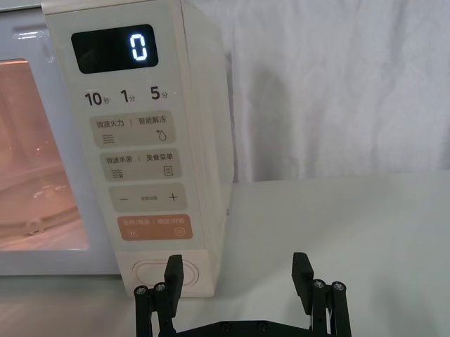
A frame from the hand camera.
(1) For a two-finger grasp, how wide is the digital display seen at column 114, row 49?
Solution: About 2.4 centimeters.
